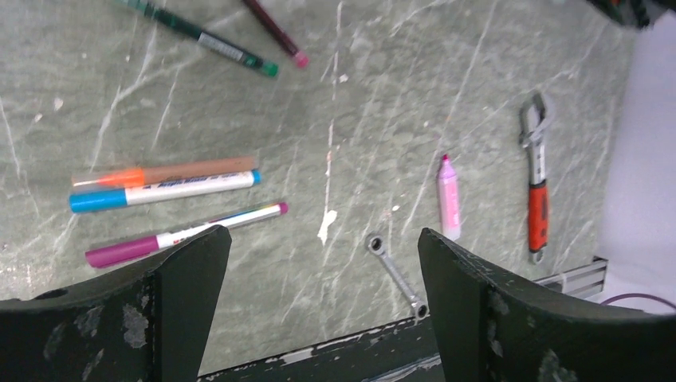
If the image were flipped so that left becomes right, which side of the orange marker at (x=163, y=173) would the red-handled wrench at (x=537, y=187) be on, left or right? -> Left.
Which is horizontally closer to the left edge of the image, the orange marker at (x=163, y=173) or the silver wrench at (x=393, y=274)? -> The orange marker.
Dragging a cursor across the photo from the right edge to the left edge, which would it pass first, the red-handled wrench at (x=537, y=187) or the silver wrench at (x=393, y=274)? -> The red-handled wrench.
Once the picture is rotated 180 degrees, which would have the larger top-origin y pixel value, the silver wrench at (x=393, y=274) or the pink highlighter at (x=449, y=199)? -> The pink highlighter.
A person stands in front of the camera, facing it. Which of their hands, left or right, is farther from the pink highlighter at (x=449, y=199)? -> Right.
